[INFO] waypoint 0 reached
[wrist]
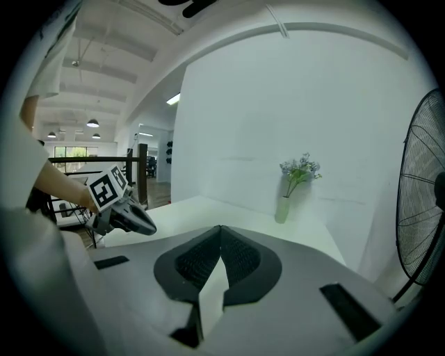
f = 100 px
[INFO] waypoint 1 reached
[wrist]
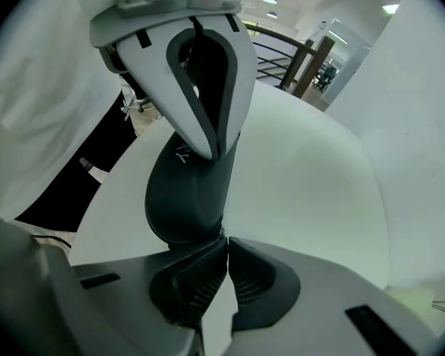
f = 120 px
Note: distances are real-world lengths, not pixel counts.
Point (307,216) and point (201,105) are one hundred eighty-three millimetres apart.
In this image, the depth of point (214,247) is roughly one hundred millimetres.
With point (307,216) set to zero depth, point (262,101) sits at one hundred twenty-six millimetres.
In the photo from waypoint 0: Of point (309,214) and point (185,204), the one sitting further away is point (185,204).
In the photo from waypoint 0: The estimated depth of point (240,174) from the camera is six hundred two millimetres.
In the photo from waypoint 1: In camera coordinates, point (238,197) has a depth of one hundred forty-nine millimetres.
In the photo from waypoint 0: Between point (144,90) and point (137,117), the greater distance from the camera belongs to point (137,117).
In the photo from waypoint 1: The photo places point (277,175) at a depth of one hundred seventy-three millimetres.
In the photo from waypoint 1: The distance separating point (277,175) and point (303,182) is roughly fifty-one millimetres.
